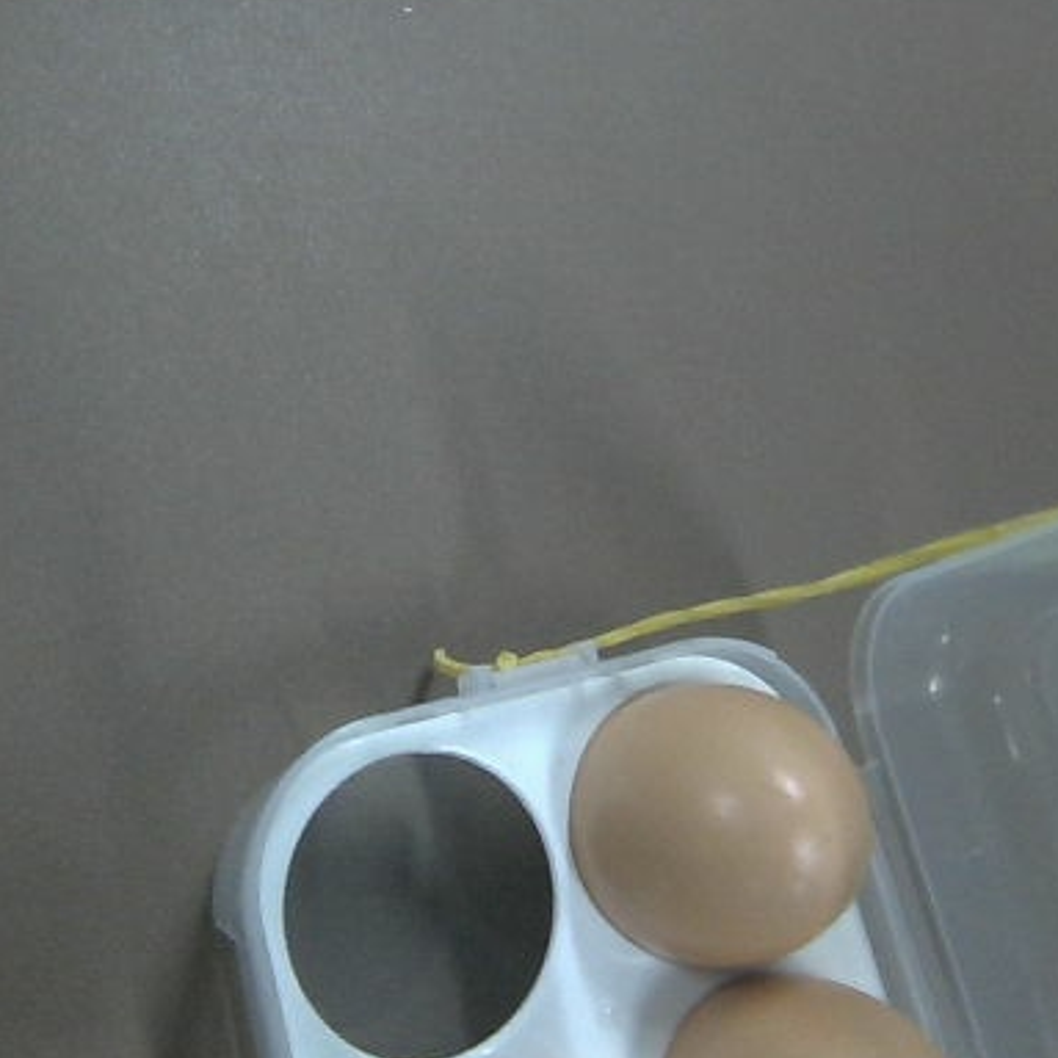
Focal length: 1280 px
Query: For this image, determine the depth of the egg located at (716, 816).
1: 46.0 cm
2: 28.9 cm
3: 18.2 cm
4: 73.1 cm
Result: 3
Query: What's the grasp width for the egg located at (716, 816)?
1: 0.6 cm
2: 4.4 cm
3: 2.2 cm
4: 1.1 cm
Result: 2
